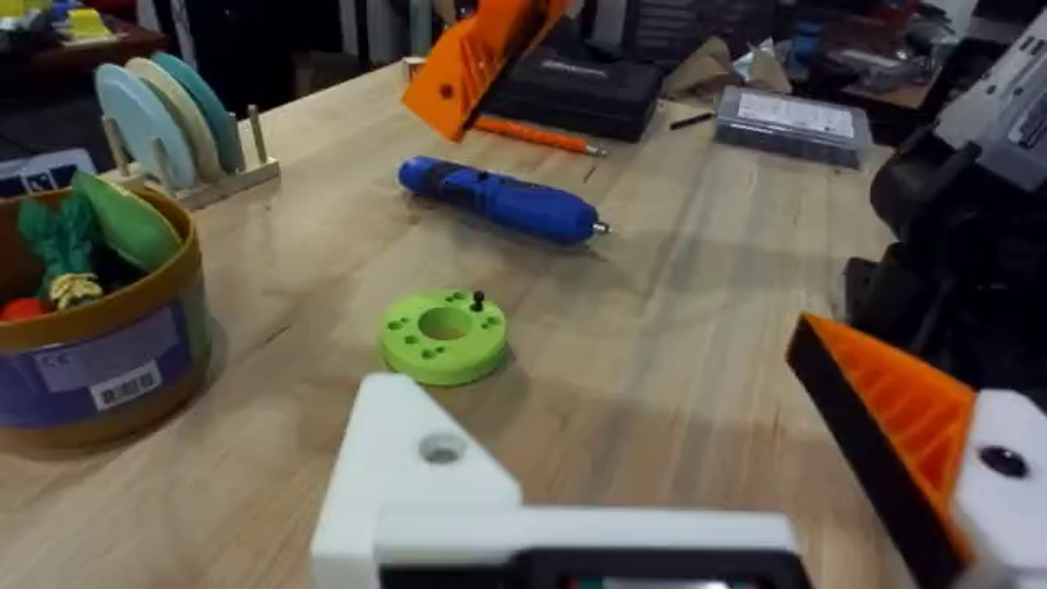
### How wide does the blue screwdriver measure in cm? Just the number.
4.2

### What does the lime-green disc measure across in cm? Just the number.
8.5

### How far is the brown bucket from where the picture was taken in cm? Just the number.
29.9

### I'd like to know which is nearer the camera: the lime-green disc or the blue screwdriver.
lime-green disc

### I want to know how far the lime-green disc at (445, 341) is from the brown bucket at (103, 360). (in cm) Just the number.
18.9

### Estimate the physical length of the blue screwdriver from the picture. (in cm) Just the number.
21.5

